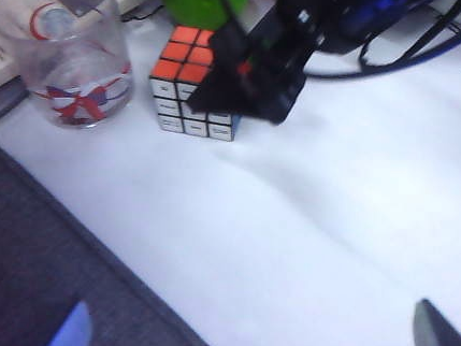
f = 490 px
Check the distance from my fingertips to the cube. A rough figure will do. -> It measures 26 centimeters.
